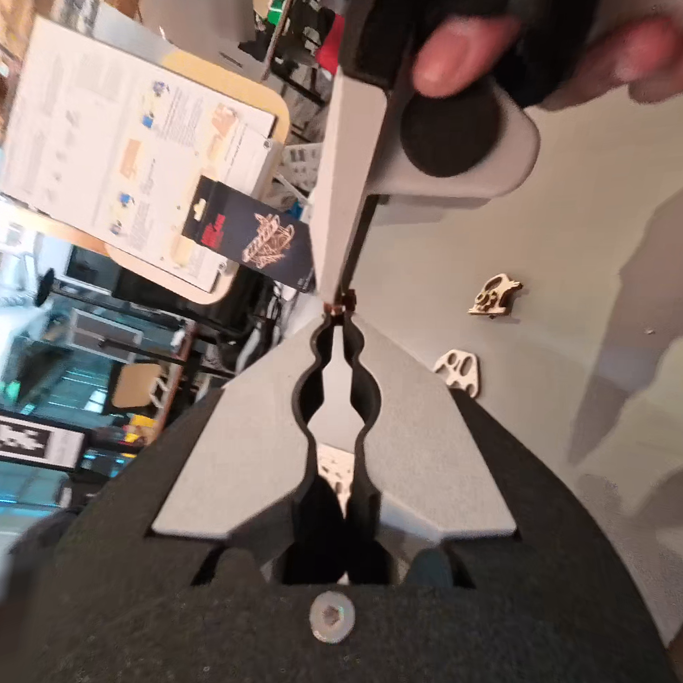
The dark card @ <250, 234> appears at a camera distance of 55 centimeters.
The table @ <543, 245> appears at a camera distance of 23 centimeters.
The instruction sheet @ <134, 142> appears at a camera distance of 61 centimeters.
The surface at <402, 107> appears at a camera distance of 11 centimeters.
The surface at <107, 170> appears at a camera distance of 62 centimeters.
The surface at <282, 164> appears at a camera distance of 240 centimeters.
